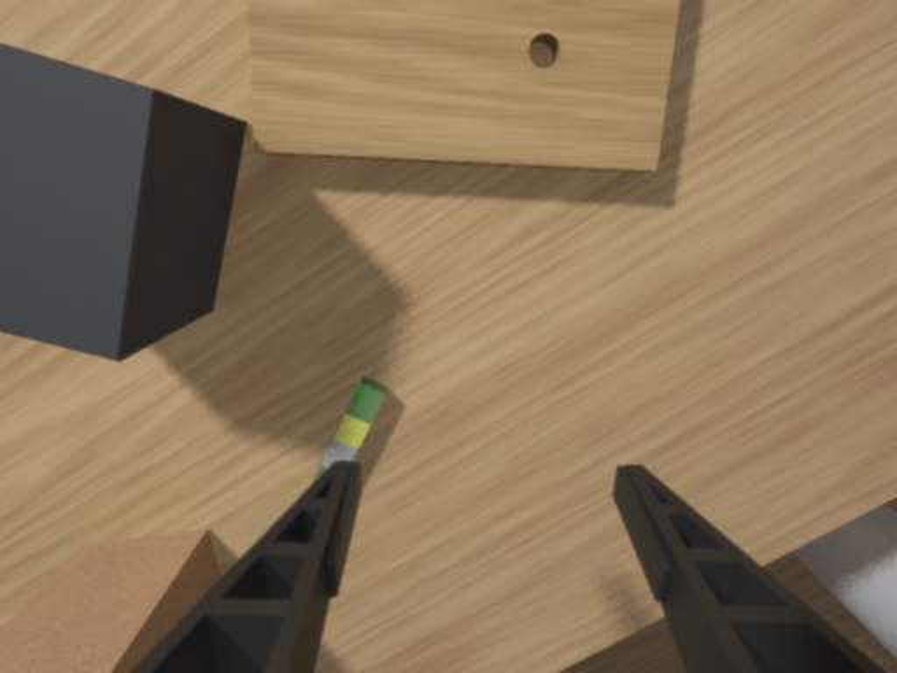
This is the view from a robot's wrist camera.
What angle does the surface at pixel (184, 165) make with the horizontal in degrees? 90
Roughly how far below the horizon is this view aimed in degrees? 75
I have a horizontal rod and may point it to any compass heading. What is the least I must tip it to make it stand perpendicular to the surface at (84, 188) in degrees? 90
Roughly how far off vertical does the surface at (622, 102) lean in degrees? 90
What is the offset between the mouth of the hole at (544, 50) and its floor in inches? 0.5
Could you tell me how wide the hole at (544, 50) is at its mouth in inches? 0.5
